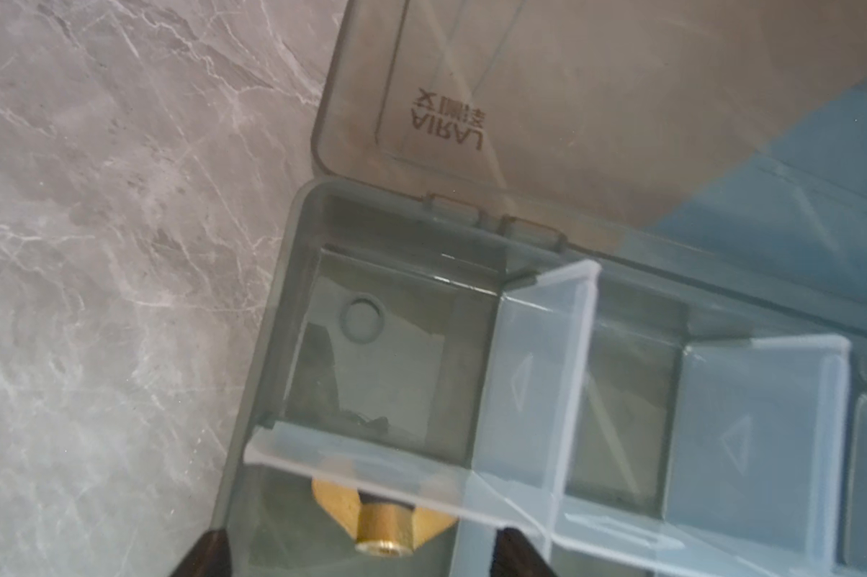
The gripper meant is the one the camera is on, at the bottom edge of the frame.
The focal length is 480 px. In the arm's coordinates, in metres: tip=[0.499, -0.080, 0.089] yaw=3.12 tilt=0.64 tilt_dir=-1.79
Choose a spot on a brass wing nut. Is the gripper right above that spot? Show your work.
Brass wing nut: at (382, 529)
Where the gripper would land: (332, 489)
Offset right in the picture ≈ 0.014 m
Offset up in the picture ≈ -0.010 m
Picture right, in the arm's axes = (cos(yaw), sin(yaw)) = (cos(3.12), sin(3.12)) = (-1.000, 0.022)
Picture up, in the arm's axes = (-sin(yaw), cos(yaw)) = (-0.022, -1.000)
Move = offset right · picture right + offset up · picture up = 0.014 · (-1.000, 0.022) + (-0.010) · (-0.022, -1.000) = (-0.014, 0.010) m
New position = tip + move = (0.499, -0.080) + (-0.014, 0.010) = (0.485, -0.070) m
Length of the move = √((-0.014)² + 0.010²) = 0.017 m
Lined up (within 0.02 m)? 0.017 < 0.02, so yes
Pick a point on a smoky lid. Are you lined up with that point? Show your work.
Smoky lid: at (662, 47)
Where the gripper would land: (332, 489)
Offset right in the picture ≈ 0.136 m
Offset up in the picture ≈ 0.155 m
Picture right, in the arm's axes = (cos(yaw), sin(yaw)) = (cos(3.12), sin(3.12)) = (-1.000, 0.022)
Picture up, in the arm's axes = (-sin(yaw), cos(yaw)) = (-0.022, -1.000)
Move = offset right · picture right + offset up · picture up = 0.136 · (-1.000, 0.022) + 0.155 · (-0.022, -1.000) = (-0.139, -0.152) m
New position = tip + move = (0.499, -0.080) + (-0.139, -0.152) = (0.360, -0.232) m
Length of the move = √((-0.139)² + (-0.152)²) = 0.206 m
Lined up (within 0.02 m)? 0.206 ≥ 0.02, so no
